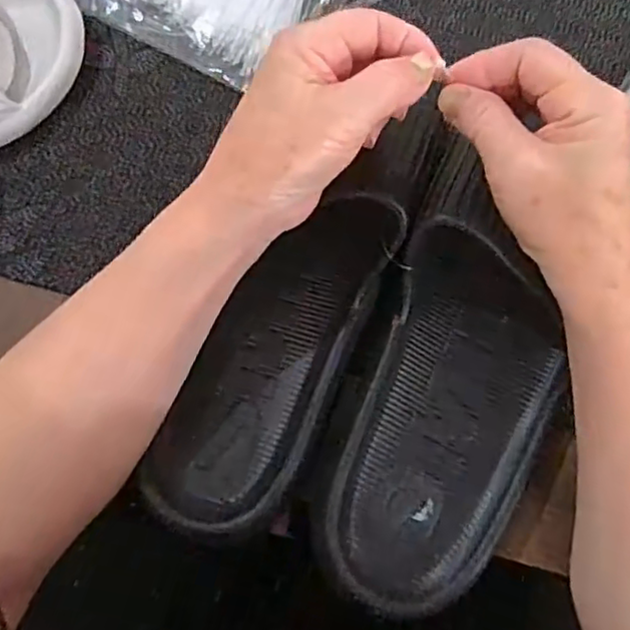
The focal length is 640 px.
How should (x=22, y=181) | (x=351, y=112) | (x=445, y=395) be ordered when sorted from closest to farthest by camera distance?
(x=351, y=112) < (x=445, y=395) < (x=22, y=181)

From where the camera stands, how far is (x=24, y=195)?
0.379m

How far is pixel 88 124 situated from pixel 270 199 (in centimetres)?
18.7

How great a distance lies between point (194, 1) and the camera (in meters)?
0.391

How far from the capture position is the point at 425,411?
0.330m

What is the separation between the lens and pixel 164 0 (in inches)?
15.47

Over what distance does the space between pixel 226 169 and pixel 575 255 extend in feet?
0.486

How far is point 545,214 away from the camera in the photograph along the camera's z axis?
250 millimetres

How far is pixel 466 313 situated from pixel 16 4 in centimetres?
33.1

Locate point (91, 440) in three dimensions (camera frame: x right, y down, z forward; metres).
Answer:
(-0.097, 0.051, 0.305)

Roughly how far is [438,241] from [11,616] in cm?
25.8

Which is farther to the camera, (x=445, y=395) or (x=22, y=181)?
(x=22, y=181)

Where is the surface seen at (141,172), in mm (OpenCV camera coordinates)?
(-104, -88, 385)

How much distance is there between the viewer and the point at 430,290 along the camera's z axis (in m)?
0.330

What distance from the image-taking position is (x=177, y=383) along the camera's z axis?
316 millimetres

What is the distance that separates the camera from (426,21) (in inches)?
15.88

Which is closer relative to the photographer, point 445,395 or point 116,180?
point 445,395

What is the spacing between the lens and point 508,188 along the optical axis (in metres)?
0.255

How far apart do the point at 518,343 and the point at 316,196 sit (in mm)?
129

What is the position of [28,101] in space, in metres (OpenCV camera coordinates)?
(-0.168, -0.128, 0.373)

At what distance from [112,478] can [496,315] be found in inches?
7.82

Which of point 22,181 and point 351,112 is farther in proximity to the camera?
point 22,181

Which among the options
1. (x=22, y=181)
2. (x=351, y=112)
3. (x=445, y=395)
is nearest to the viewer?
(x=351, y=112)
